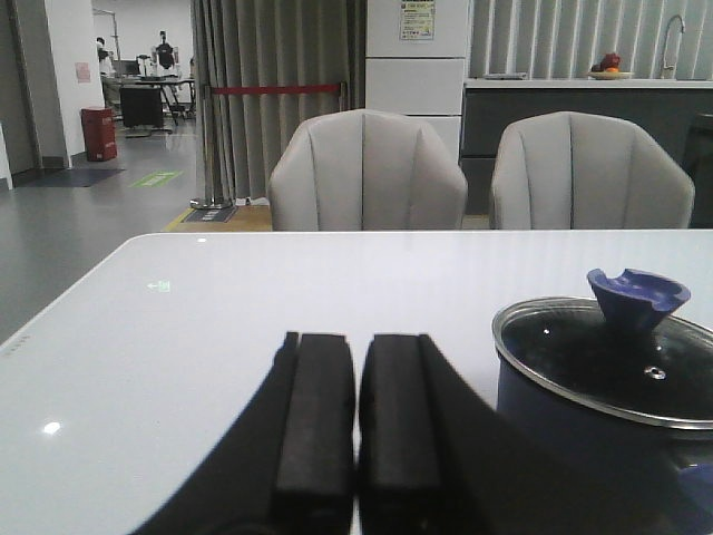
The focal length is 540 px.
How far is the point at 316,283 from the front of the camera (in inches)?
28.10

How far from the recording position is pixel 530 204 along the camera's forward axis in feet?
4.441

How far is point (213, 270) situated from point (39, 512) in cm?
42.7

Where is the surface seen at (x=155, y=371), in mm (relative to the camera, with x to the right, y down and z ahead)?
(-188, 119, 510)

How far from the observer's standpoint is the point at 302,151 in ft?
4.365

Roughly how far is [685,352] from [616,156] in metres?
1.128

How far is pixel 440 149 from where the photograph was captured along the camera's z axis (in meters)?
1.340

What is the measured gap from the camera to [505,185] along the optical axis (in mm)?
1285

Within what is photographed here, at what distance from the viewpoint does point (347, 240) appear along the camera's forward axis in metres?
0.889

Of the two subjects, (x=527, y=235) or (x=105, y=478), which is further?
(x=527, y=235)

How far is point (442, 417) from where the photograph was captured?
8.3 centimetres

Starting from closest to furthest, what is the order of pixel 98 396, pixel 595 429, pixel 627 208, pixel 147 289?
pixel 595 429 < pixel 98 396 < pixel 147 289 < pixel 627 208

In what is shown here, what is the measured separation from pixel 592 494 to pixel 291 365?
0.053 metres

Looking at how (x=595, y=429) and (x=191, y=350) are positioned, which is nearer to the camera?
(x=595, y=429)

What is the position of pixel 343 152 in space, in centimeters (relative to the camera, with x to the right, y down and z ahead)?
(-3.5, -23.0, 138.3)

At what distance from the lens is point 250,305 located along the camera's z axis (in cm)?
65.0

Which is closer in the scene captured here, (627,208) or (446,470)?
(446,470)

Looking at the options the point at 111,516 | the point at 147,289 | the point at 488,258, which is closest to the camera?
the point at 111,516

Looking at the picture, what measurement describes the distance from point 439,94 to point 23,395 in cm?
289.7

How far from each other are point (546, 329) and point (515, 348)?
1.47 inches

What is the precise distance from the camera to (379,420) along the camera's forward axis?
8.8cm

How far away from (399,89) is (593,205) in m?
1.934

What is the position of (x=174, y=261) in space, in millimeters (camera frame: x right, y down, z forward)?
(-264, 27, 789)
